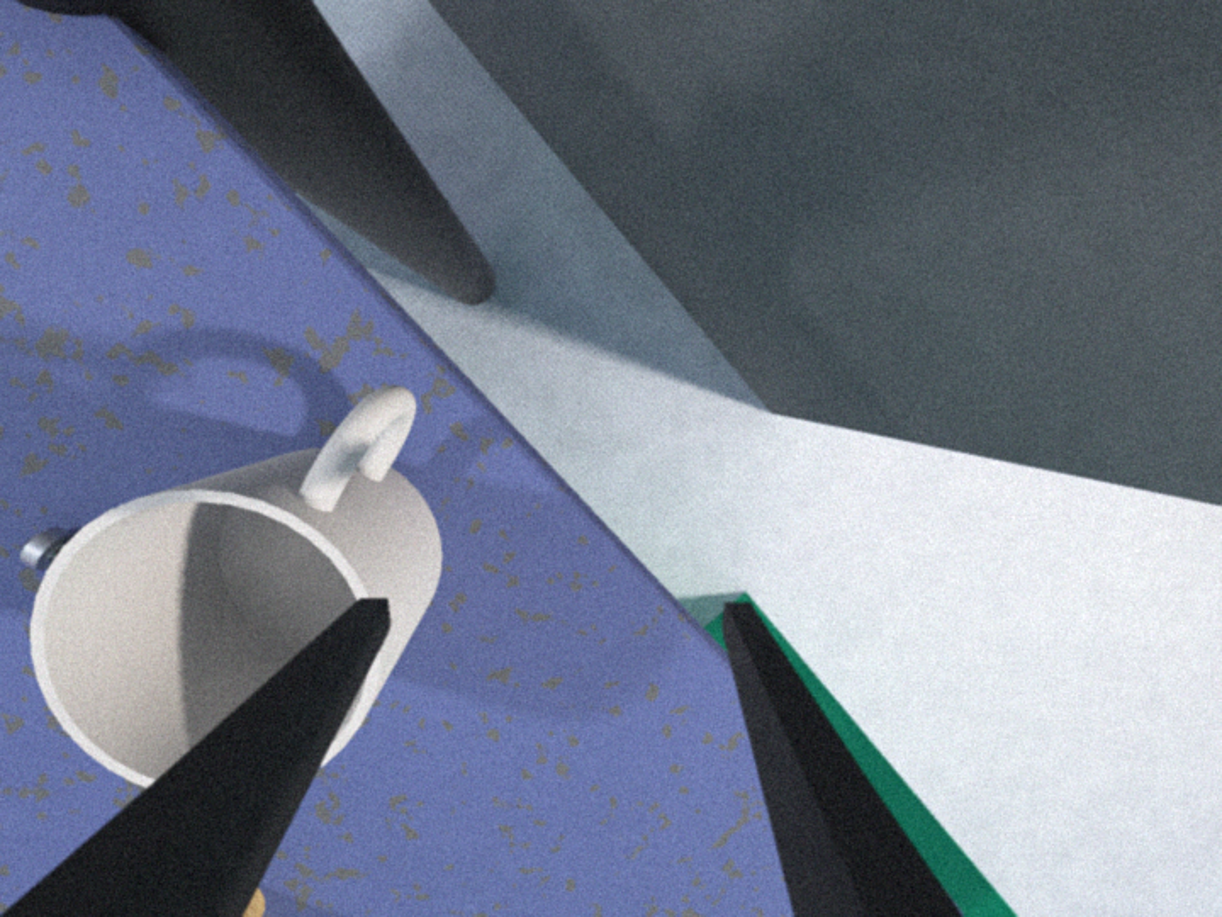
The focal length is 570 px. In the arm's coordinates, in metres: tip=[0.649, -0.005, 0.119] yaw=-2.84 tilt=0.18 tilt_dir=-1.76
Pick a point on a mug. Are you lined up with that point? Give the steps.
Mug: at (231, 590)
Where the gripper would land: (559, 487)
Error right in the picture: about -0.127 m
Error up in the picture: about -0.038 m
Picture right, in the arm's axes = (cos(yaw), sin(yaw)) = (cos(-2.84), sin(-2.84)) = (-0.955, -0.297)
Picture up, in the arm's axes = (-sin(yaw), cos(yaw)) = (0.297, -0.955)
Move = error right * picture right + error up * picture up = -0.127 * (-0.955, -0.297) + (-0.038) * (0.297, -0.955) = (0.110, 0.074) m
Target = tip + move = (0.649, -0.005) + (0.110, 0.074) = (0.759, 0.069) m
Length of the move = sqrt(0.110^2 + 0.074^2) = 0.133 m
Lined up (within 0.02 m)? 0.133 >= 0.02, so no
